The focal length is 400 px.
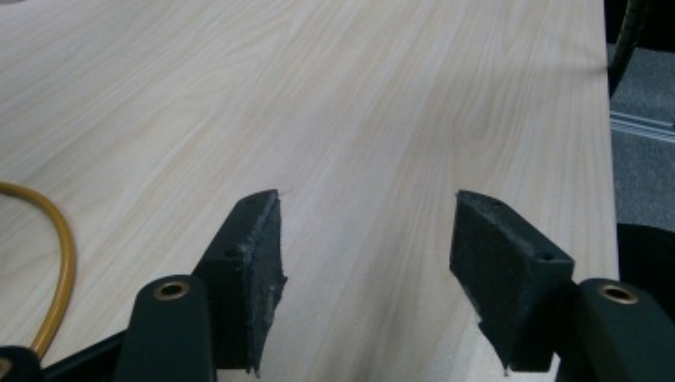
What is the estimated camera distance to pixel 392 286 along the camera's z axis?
0.548 feet

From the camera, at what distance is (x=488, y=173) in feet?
0.68

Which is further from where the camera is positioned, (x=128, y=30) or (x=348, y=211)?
(x=128, y=30)

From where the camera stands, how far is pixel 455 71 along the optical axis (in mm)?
272

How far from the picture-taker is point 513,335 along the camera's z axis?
7.7 centimetres

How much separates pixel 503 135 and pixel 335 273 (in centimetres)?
13.1

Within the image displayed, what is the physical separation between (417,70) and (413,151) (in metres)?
0.08

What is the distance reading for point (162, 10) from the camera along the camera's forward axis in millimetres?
346

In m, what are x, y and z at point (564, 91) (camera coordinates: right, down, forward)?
(0.146, -0.064, 0.255)

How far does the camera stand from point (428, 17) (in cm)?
32.5

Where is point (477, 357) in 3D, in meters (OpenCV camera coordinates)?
(0.052, 0.062, 0.147)

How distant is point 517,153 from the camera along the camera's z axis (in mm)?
218

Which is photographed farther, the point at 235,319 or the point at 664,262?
the point at 664,262

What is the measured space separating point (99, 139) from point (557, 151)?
264 mm

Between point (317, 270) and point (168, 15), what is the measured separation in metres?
0.28

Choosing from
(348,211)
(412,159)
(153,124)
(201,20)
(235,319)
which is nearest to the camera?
(235,319)

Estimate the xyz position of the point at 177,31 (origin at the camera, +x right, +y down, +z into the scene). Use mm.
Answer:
(-130, -129, 319)

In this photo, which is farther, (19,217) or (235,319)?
(19,217)

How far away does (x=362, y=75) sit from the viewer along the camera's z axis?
0.889 ft

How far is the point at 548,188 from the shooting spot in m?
0.20

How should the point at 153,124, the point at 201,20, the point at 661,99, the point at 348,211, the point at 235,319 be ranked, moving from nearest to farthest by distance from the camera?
1. the point at 235,319
2. the point at 348,211
3. the point at 153,124
4. the point at 201,20
5. the point at 661,99

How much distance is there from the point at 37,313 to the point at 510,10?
376mm

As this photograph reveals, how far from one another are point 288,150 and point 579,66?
21.1cm
